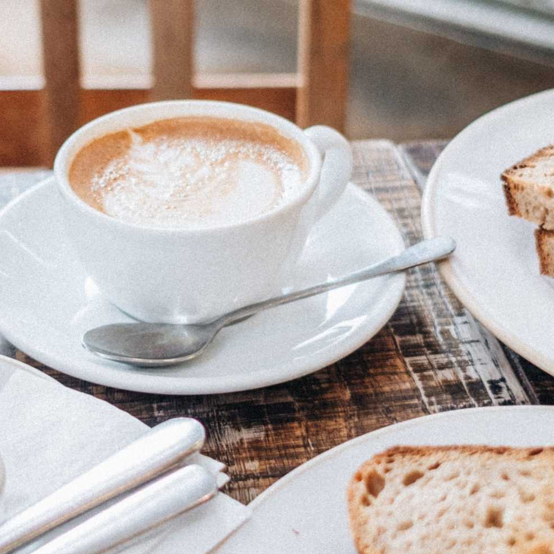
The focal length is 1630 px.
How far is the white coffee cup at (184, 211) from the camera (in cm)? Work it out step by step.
Edge pixels: (53, 177), (350, 177)
Real span ≈ 9.6 cm
Span in the image = 350 - 53 = 297 px
Distance from the camera = focal length · real span / span in the image = 1630 · 9.6 / 297 = 52.7 cm
